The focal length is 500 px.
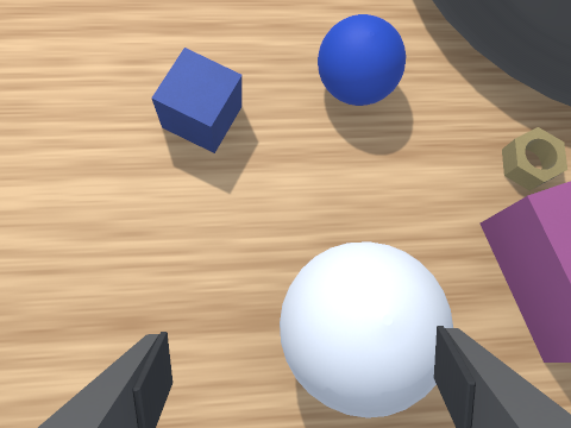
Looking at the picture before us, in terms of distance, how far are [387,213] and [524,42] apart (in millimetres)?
123

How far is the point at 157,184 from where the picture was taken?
24.1 centimetres

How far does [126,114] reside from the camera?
0.250m

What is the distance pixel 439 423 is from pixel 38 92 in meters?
0.247

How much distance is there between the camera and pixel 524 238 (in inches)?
8.57

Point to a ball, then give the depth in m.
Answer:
(364,328), 0.164 m

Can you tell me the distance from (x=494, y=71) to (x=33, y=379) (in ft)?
0.901

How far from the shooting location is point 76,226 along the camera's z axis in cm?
23.2

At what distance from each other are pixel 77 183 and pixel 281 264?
0.342ft

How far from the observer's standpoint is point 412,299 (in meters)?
0.170

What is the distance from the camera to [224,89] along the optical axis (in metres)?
0.225

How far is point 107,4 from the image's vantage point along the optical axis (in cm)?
26.7

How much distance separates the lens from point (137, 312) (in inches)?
8.80

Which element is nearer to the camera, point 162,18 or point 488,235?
point 488,235

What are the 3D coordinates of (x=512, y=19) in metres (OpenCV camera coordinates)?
(0.125, -0.108, 0.276)

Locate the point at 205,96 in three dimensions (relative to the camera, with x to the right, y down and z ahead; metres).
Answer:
(-0.036, -0.052, 0.223)

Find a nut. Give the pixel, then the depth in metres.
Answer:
[545,152], 0.256 metres
